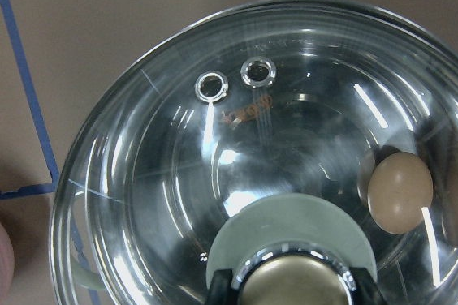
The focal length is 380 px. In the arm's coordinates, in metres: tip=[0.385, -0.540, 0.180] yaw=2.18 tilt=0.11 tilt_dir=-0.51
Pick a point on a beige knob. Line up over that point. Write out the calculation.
Beige knob: at (292, 299)
Spot straight below the gripper: (289, 289)
Offset right in the image: about 0.002 m
Offset up in the image: about 0.011 m (measured in the arm's xy plane; from this camera angle, the point appears below the landing spot)
Image right, in the arm's axes = (cos(yaw), sin(yaw)) = (cos(2.18), sin(2.18)) = (-0.572, 0.820)
Image up, in the arm's axes = (-sin(yaw), cos(yaw)) = (-0.820, -0.572)
Move = offset right * image right + offset up * image up = 0.002 * (-0.572, 0.820) + 0.011 * (-0.820, -0.572) = (-0.010, -0.005) m
Goal = tip + move = (0.385, -0.540) + (-0.010, -0.005) = (0.375, -0.545) m
Length of the move = sqrt((-0.010)^2 + (-0.005)^2) = 0.011 m
Lined up to begin with (within 0.02 m)? 0.011 < 0.02, so yes
